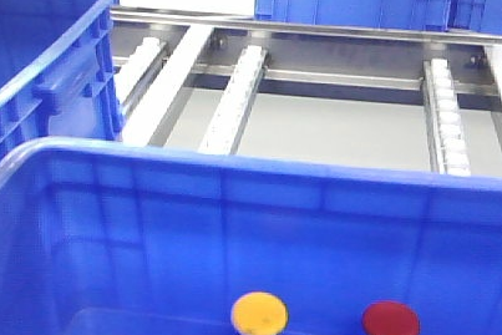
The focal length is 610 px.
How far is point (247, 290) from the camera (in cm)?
46.8
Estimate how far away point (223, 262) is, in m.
0.45
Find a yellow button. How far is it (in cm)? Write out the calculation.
Location: (258, 313)
Endpoints: (232, 315), (287, 315)
Span in the image = 287 - 232 = 55 px
Physical span: about 3.7 cm
Depth = focal length * physical span / span in the image = 610 * 3.7 / 55 = 41.0 cm
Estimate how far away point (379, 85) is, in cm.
98.3
